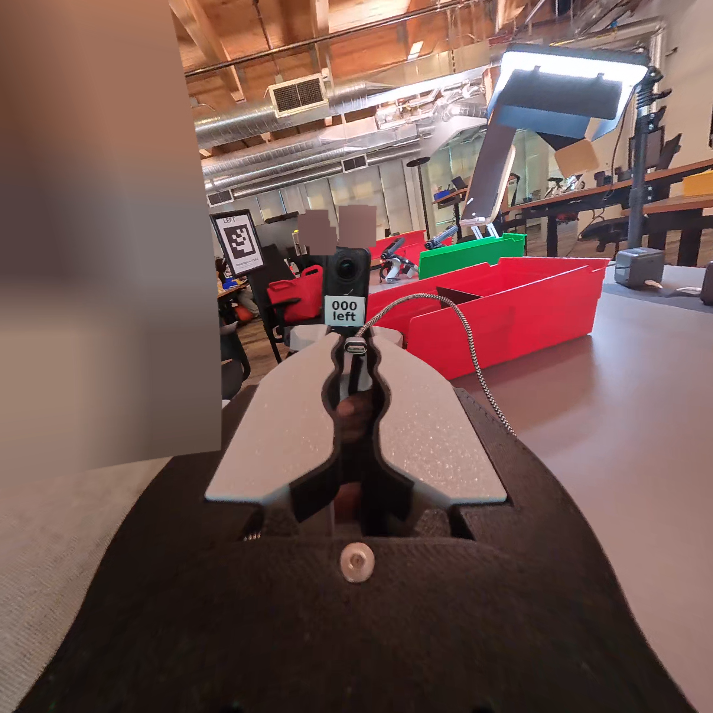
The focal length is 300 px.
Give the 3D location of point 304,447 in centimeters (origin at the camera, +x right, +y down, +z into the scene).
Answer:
(-1.3, 2.3, 7.5)

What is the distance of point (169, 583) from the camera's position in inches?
1.86

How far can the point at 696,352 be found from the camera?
0.34m

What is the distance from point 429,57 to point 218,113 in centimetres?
284.3

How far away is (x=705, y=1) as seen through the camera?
3414 millimetres

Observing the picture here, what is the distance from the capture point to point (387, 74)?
12.724 feet

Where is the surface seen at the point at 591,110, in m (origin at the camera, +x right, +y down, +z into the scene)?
(0.479, -0.502, 0.610)

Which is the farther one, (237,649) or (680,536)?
(680,536)

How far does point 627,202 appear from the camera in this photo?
196.4 centimetres

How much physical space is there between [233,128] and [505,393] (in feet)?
17.11

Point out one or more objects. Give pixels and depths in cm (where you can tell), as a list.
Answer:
- green bin (471,250): 84.0 cm
- light panel (559,85): 62.2 cm
- cable (471,343)
- marker sign (239,243): 159.7 cm
- plug (357,348): 14.7 cm
- stand (490,185): 105.4 cm

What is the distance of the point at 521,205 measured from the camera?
2651mm

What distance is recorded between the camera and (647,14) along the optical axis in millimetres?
3922

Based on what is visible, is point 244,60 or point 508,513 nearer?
point 508,513

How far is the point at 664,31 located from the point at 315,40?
4.39 metres

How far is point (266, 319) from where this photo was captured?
73.59 inches

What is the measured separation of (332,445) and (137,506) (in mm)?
42
